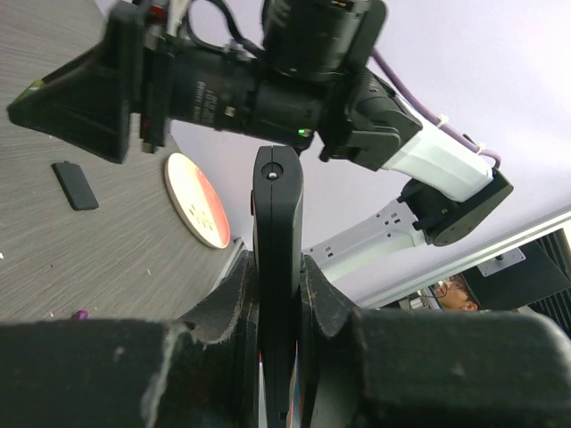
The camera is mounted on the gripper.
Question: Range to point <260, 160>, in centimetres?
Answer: Roughly 9.3 centimetres.

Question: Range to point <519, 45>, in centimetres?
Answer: Roughly 72.7 centimetres.

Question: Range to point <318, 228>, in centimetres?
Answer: Roughly 85.2 centimetres.

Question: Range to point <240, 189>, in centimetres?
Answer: Roughly 82.2 centimetres.

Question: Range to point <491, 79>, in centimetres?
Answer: Roughly 74.7 centimetres.

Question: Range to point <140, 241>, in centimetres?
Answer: Roughly 46.3 centimetres.

